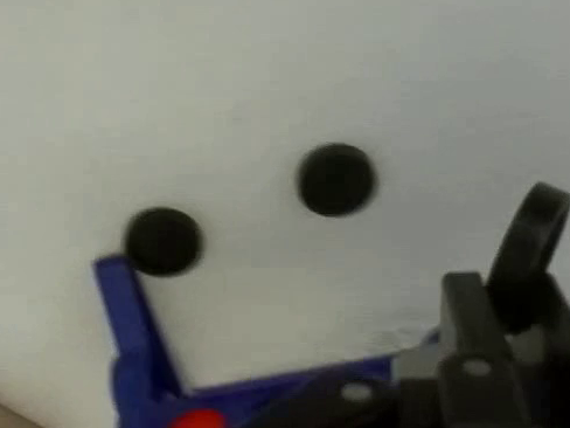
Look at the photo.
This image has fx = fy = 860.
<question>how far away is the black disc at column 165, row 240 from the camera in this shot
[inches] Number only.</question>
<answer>13.6</answer>
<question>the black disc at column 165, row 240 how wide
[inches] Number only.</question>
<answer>1.2</answer>
